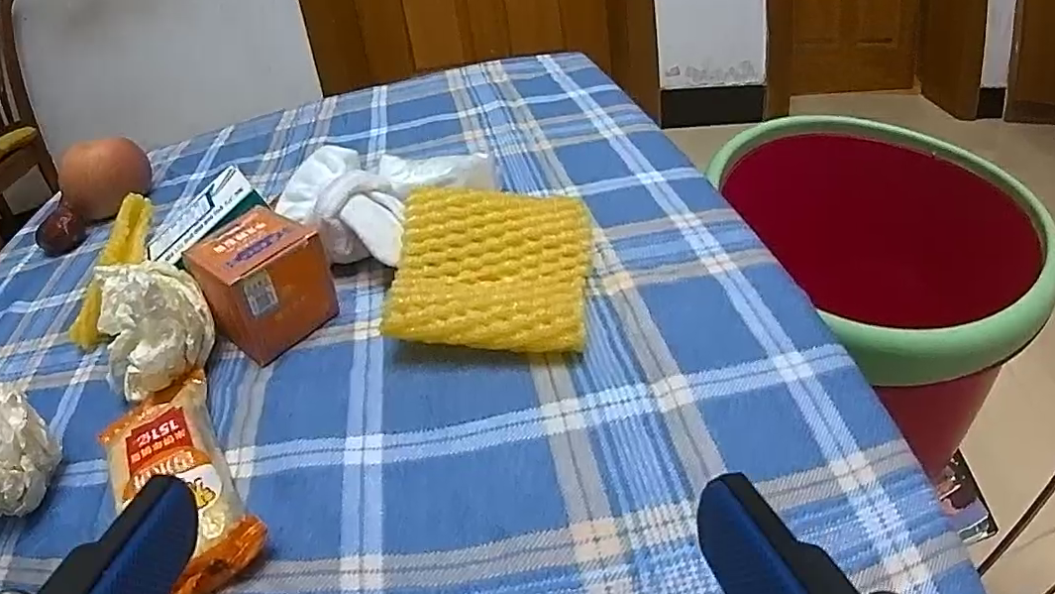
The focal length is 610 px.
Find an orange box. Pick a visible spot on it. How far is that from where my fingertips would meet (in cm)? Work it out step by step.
Where the fingertips would meet: pixel (449, 473), depth ≈ 12.9 cm
Orange box: pixel (263, 276), depth ≈ 23.1 cm
Forward = object depth − fingertip depth = 23.1 − 12.9 = 10.2 cm
Right of the fingertips ≈ -7.2 cm
Down from the fingertips ≈ -4.8 cm
Total distance = √(forward² + right² + down²) = √(10.2² + (-7.2)² + (-4.8)²) = 13.4 cm
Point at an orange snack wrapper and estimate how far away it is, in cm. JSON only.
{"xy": [164, 437], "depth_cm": 19.1}
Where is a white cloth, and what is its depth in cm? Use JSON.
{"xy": [10, 450], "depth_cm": 18.0}
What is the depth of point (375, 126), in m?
0.46
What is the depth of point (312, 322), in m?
0.26
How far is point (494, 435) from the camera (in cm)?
19.7
